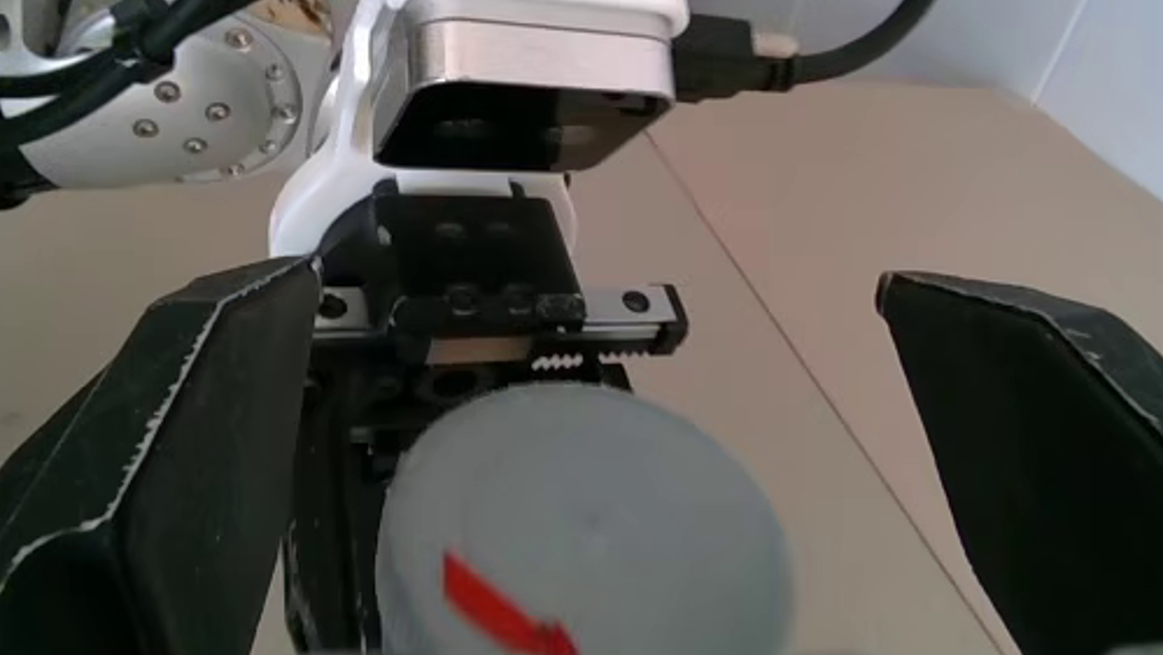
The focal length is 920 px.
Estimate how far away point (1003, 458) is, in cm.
8.1
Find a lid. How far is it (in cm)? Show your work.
Position in the image: (581, 562)
Edges: (395, 477), (784, 640)
Apparent size = √((784 - 395)² + (640 - 477)²) = 422 px
Actual size ≈ 4.9 cm
Distance = focal length × actual size / apparent size = 920 × 4.9 / 422 = 10.7 cm
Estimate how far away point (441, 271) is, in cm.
15.7
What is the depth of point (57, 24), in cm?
22.2
